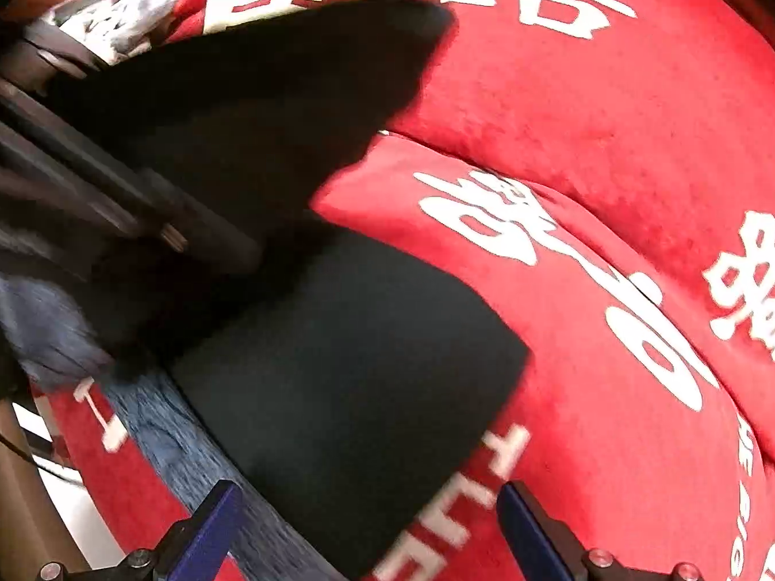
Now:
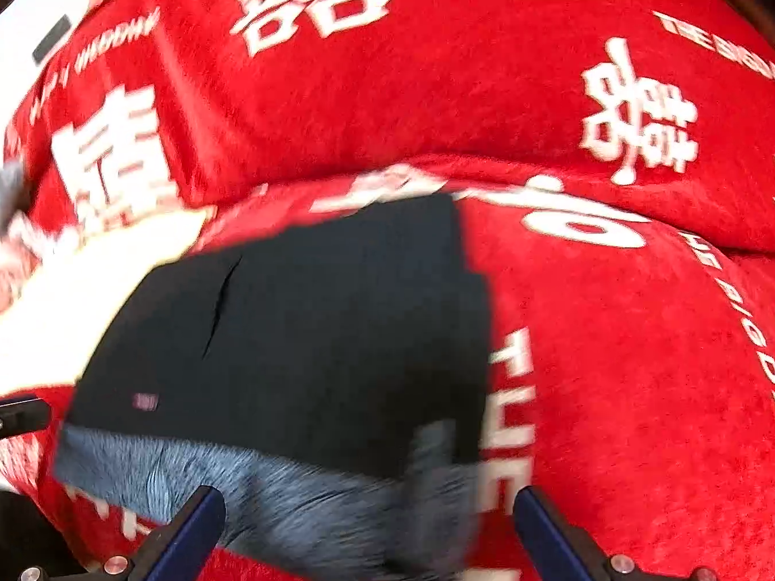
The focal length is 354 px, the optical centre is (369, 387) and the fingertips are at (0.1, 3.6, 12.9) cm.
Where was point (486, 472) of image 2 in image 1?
[404, 547]
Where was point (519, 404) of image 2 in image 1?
[476, 504]
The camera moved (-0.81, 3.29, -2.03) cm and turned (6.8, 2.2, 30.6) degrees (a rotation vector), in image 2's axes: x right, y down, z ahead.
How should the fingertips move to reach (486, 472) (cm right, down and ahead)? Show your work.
Same point in image 1: (404, 547)
Lens distortion: small
With the camera's turn undone = (404, 547) rotated by (-6.8, -2.2, -30.6) degrees = (484, 558)
Shift in y = 558 - 472 = 86 px
Pixels from centre = 558 - 387 = 171 px
Depth = (focal length * move down - pixels from centre * move ahead) / shift = (354 * 3.29 - 171 * (-2.03)) / 86 = (1164.66 - (-347.13)) / 86 = 1511.79 / 86 = 17.6 cm
Right of the camera ~ 6.2 cm
Down from the camera ~ 4.5 cm
From the fingertips = (right, down, depth) - fingertips = (6.2, 4.5, 17.6) - (0.1, 3.6, 12.9) = (6.1, 0.9, 4.7) cm
If I closed now, would that point be between the fingertips? no
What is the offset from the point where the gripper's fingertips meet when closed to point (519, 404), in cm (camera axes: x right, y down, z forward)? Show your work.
Same point in image 1: (476, 504)
Lens distortion: small
With the camera's turn undone = (476, 504) rotated by (-6.8, -2.2, -30.6) degrees = (522, 478)
Shift in y = 478 - 404 = 74 px
Pixels from centre = 478 - 387 = 91 px
Depth = (focal length * move down - pixels from centre * move ahead) / shift = (354 * 3.29 - 91 * (-2.03)) / 74 = (1164.66 - (-184.73)) / 74 = 1349.39 / 74 = 18.2 cm
Right of the camera ~ 8.2 cm
Down from the camera ~ 0.9 cm
From the fingertips = (right, down, depth) - fingertips = (8.2, 0.9, 18.2) - (0.1, 3.6, 12.9) = (8.1, -2.7, 5.3) cm
If I closed now, would that point be between the fingertips? no
